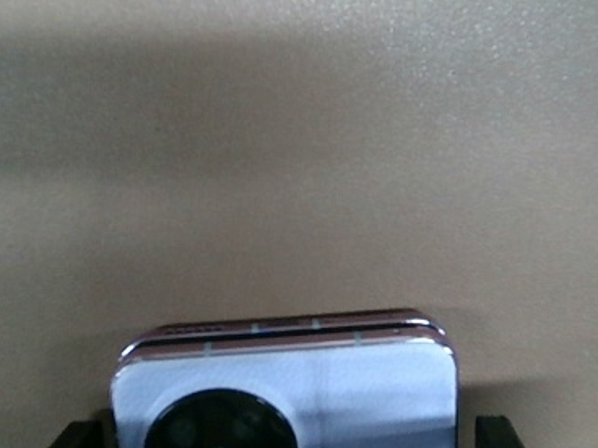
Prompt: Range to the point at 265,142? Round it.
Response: 5 inches

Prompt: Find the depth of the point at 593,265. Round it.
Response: 6 inches

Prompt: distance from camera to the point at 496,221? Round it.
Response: 5 inches

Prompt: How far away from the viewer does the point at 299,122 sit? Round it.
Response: 5 inches

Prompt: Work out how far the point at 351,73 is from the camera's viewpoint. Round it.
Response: 5 inches

